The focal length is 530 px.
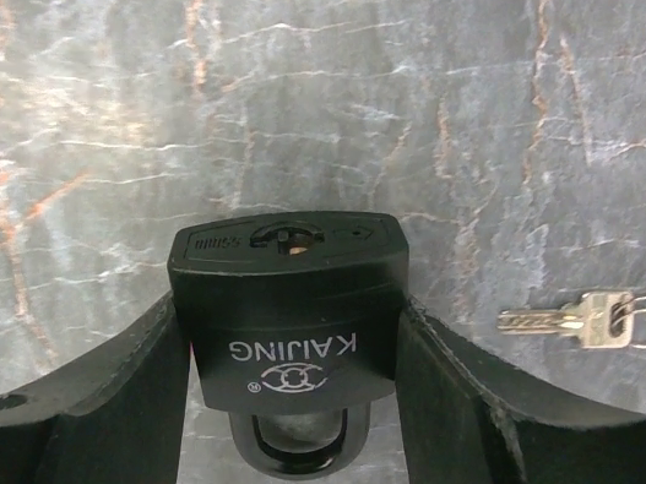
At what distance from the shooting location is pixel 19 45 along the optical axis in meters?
0.126

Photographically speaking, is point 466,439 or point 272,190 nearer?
point 466,439

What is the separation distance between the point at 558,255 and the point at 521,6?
0.233ft

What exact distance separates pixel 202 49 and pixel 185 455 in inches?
5.00

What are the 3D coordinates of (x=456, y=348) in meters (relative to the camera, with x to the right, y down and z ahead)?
(0.025, 0.020, 0.102)

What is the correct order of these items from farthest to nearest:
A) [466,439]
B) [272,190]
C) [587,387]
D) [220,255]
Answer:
1. [587,387]
2. [272,190]
3. [220,255]
4. [466,439]

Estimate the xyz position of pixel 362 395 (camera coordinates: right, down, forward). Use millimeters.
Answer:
(10, 40, 137)

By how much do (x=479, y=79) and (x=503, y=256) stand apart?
0.052 meters

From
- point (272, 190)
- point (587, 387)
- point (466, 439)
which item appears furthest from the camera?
point (587, 387)

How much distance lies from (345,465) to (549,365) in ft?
0.241

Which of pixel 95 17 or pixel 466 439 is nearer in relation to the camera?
pixel 466 439

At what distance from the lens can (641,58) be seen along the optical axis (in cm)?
14.3

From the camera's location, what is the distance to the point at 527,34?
138 millimetres

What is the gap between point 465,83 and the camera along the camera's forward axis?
5.52 inches

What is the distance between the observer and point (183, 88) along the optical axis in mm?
133

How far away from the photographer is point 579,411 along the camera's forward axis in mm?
70

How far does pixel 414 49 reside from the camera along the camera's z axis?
136 millimetres

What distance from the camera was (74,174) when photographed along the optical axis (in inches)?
5.42

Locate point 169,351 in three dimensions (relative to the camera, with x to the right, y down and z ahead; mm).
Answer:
(-33, 24, 114)

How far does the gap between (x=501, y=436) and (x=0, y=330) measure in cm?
14.4

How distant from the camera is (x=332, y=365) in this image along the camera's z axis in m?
0.131

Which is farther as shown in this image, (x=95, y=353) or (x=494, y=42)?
(x=494, y=42)

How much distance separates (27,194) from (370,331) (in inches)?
3.84
